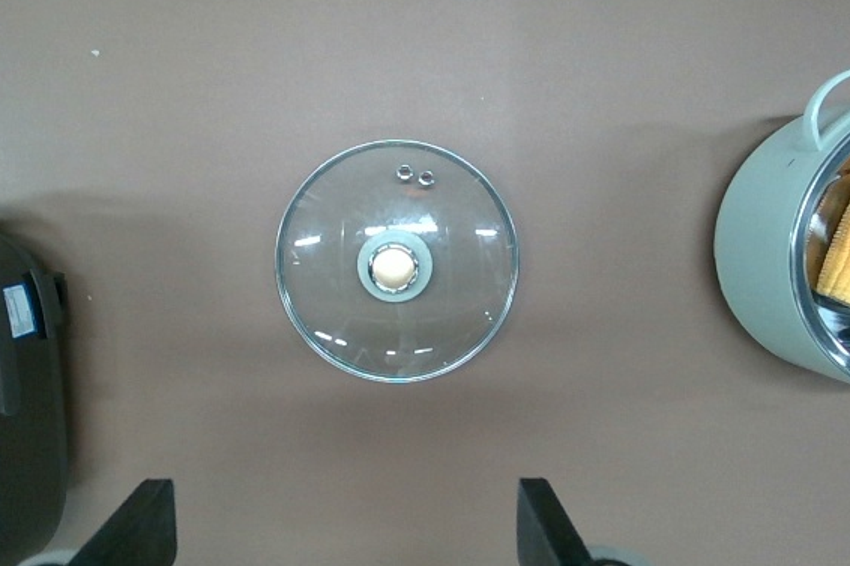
Input: left or right of the jaws: the pot at (x=780, y=258)
Return JSON.
Output: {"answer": "right"}
Input: What's the lateral misalignment of the lid at (x=397, y=261) relative to the jaws, in centimeters? Return JSON. Positive means right.
Output: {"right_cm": 2.1}
Input: How far does the hand have to reach forward to get level with the pot at (x=780, y=258), in centimeters? Return JSON.
Output: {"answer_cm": 29.0}
Input: How much more forward travel do the fingers need to be level with the lid at (x=397, y=261), in centimeters? Return JSON.
Output: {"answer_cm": 35.7}
Input: Vertical offset of the pot at (x=780, y=258) w.r.t. gripper axis, tool frame. [centimeters] Return JSON. Count down as positive.
Output: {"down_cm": -4.7}
